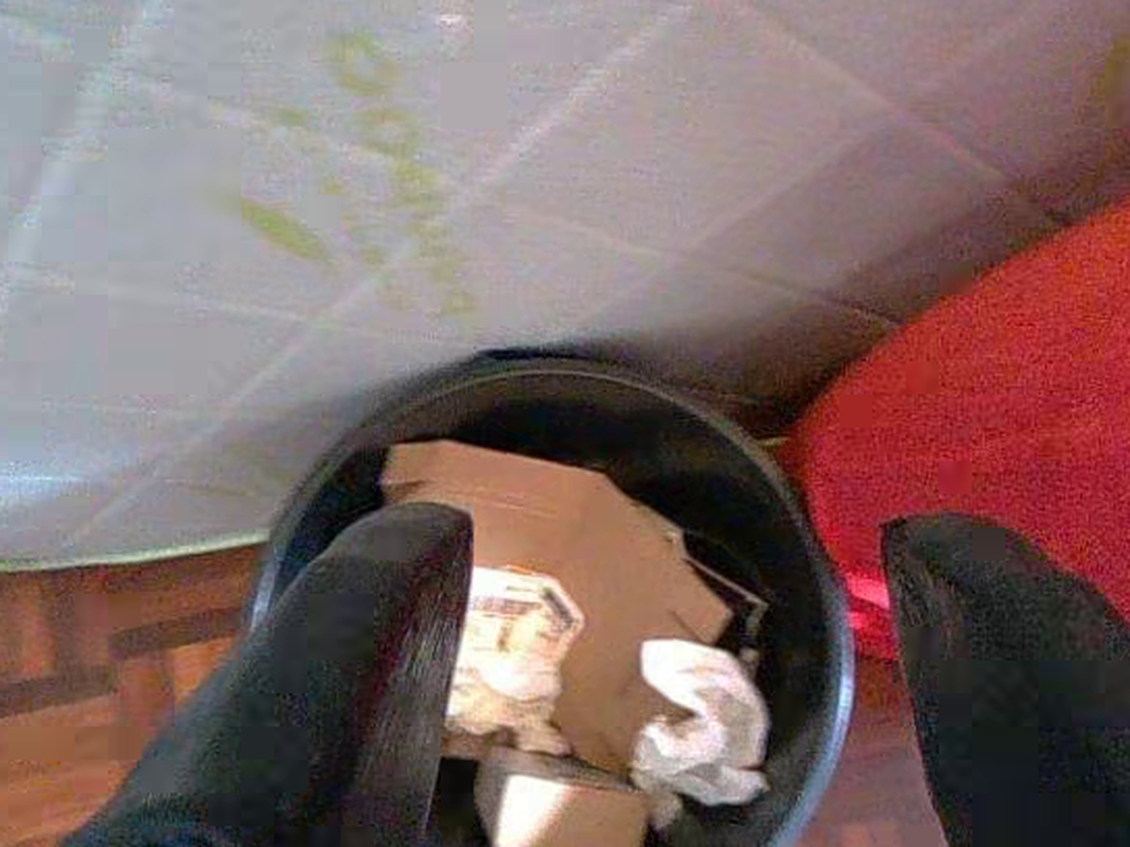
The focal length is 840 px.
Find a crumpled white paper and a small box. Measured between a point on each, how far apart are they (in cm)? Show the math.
Crumpled white paper: at (701, 727), depth: about 45.0 cm
Small box: at (568, 812), depth: about 45.7 cm
Offset across the image: about 8.7 cm
Depth offset = 45.7 - 45.0 = 0.7 cm
Straight-line distance = sqrt(offset across the image^2 + depth offset^2) = sqrt(8.7^2 + 0.7^2) = 8.7 cm
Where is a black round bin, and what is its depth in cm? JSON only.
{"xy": [813, 621], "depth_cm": 43.2}
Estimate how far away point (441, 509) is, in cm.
9.8
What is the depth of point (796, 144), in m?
0.304
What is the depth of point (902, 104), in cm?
29.6
